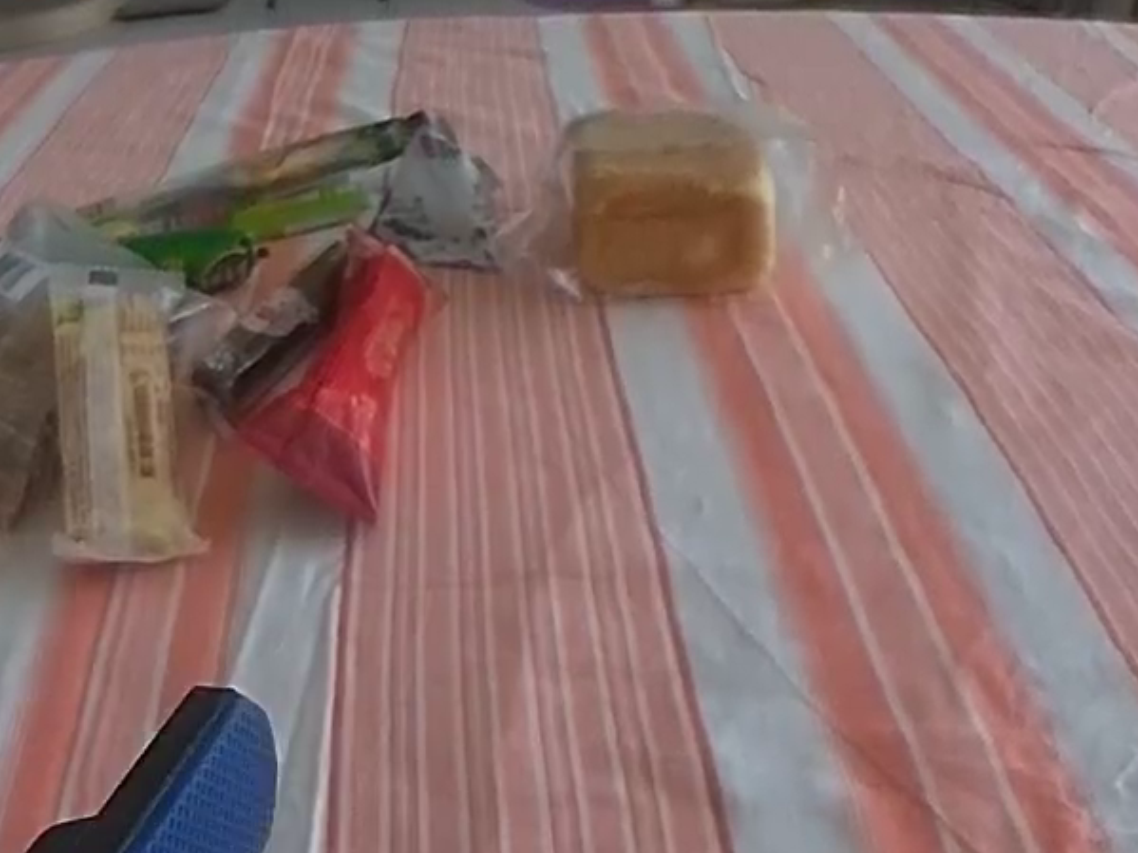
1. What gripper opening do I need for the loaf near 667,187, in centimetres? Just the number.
7.0
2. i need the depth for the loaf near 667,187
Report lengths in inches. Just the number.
15.5
